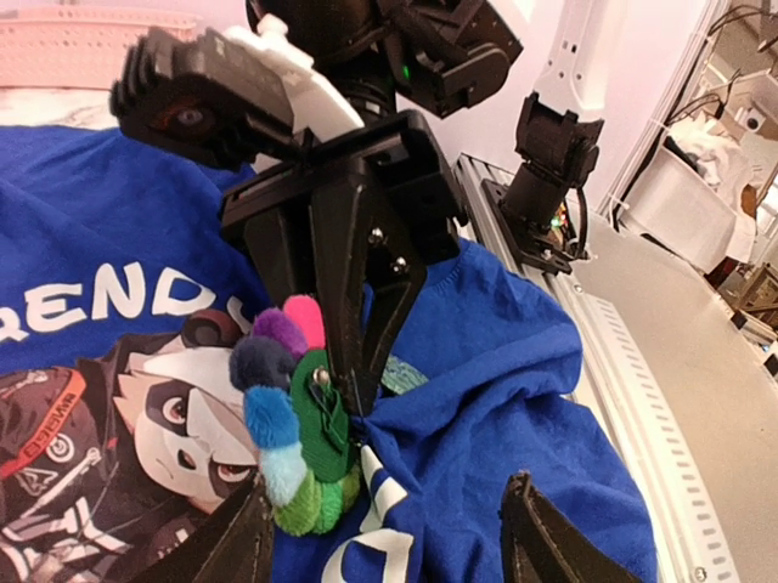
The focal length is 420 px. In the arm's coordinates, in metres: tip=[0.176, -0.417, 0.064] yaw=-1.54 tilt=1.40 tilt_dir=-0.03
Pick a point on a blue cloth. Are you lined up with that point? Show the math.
Blue cloth: pixel (90, 201)
Spot straight below the gripper: (363, 528)
Gap right in the image ~ -0.176 m
Gap up in the image ~ 0.150 m
Image right, in the arm's axes = (cos(yaw), sin(yaw)) = (cos(-1.54), sin(-1.54)) = (0.031, -1.000)
Image up, in the arm's axes = (-sin(yaw), cos(yaw)) = (1.000, 0.031)
Move = gap right * image right + gap up * image up = -0.176 * (0.031, -1.000) + 0.150 * (1.000, 0.031) = (0.145, 0.181) m
Goal = tip + move = (0.176, -0.417) + (0.145, 0.181) = (0.321, -0.236) m
Distance to move = sqrt(0.145**2 + 0.181**2) = 0.232 m
Lined up (within 0.02 m)? 0.232 >= 0.02, so no
